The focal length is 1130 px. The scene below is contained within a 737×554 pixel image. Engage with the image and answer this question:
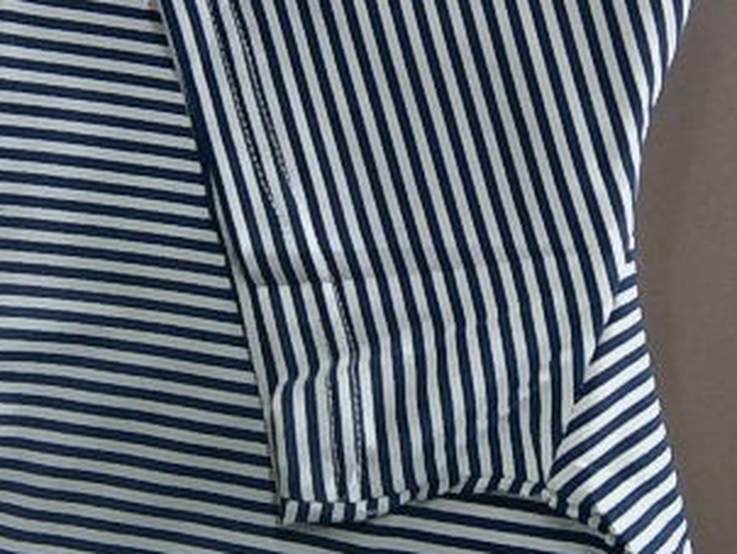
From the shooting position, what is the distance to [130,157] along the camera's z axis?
322 mm

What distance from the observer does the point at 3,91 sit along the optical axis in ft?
1.05

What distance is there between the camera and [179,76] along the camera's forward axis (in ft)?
1.05

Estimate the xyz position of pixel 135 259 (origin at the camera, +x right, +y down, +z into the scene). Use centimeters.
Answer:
(-6.6, -0.5, 32.1)

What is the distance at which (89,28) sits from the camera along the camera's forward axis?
12.72 inches

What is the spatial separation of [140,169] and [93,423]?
0.238 ft

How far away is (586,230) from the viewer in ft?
0.97

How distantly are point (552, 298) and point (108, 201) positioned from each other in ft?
0.42

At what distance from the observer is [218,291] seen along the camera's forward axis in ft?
1.04

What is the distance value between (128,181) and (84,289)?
33mm

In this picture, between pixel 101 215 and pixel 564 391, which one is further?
pixel 101 215

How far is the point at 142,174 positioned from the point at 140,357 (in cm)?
5.2

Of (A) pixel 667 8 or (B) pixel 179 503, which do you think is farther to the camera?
(B) pixel 179 503

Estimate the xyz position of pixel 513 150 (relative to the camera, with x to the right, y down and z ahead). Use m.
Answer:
(0.039, -0.034, 0.303)

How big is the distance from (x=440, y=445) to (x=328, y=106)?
0.10m

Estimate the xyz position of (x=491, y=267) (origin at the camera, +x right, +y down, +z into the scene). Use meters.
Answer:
(0.033, -0.003, 0.305)

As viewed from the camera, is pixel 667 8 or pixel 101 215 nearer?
pixel 667 8

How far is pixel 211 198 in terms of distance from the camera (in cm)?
31.7

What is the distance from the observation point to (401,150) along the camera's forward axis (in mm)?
311

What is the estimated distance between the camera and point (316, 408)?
303 mm

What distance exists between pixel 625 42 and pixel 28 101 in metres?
0.17
